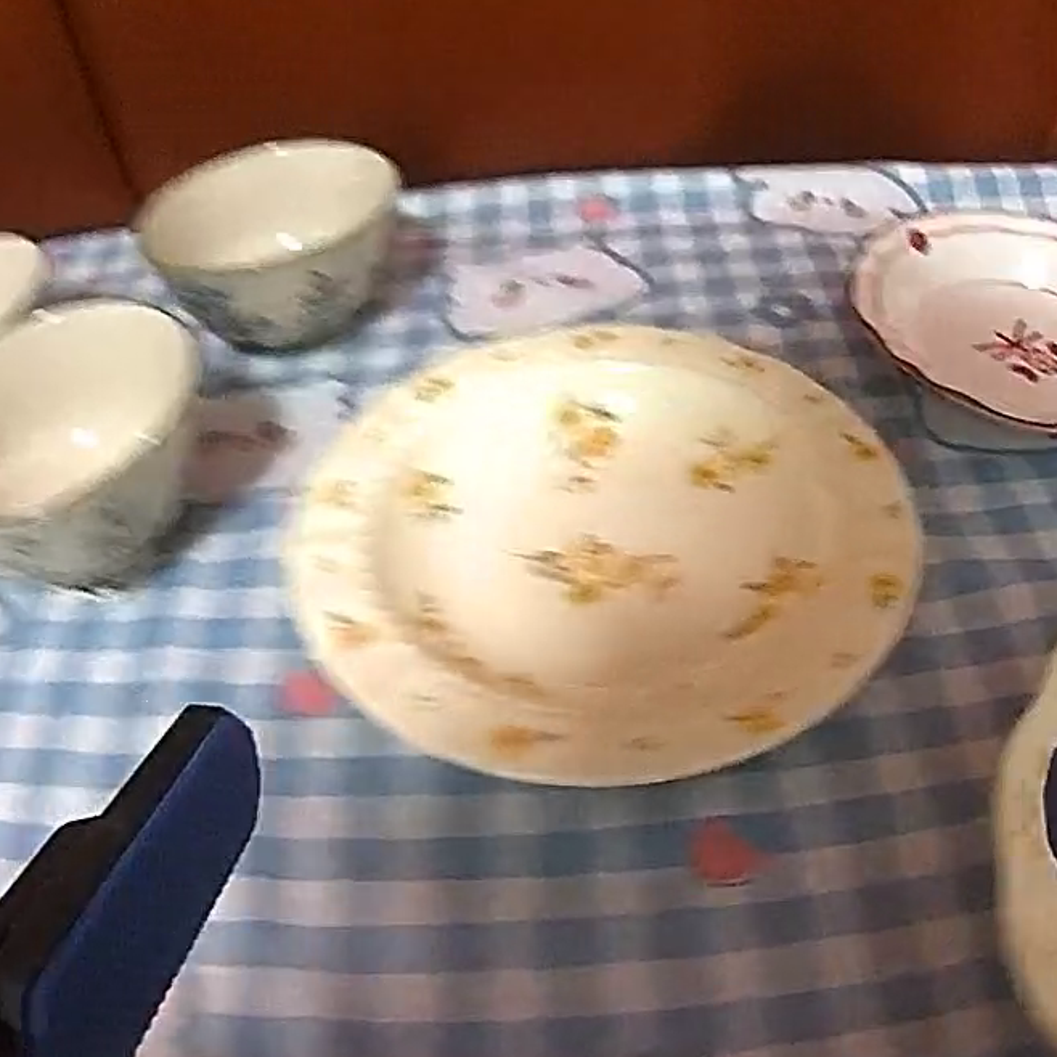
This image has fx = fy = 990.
the spot where the white floral plate @ (577, 558) is: what camera-relative move (left/right, up/down, forward/back) gets the flowered plate @ (1041, 325) there? [cm] Use signs: + is right and down and forward. Answer in JSON.
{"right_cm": -21.5, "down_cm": 9.6, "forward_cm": -11.0}
The white floral plate @ (577, 558) narrower than 40 centimetres? Answer in JSON.
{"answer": true}
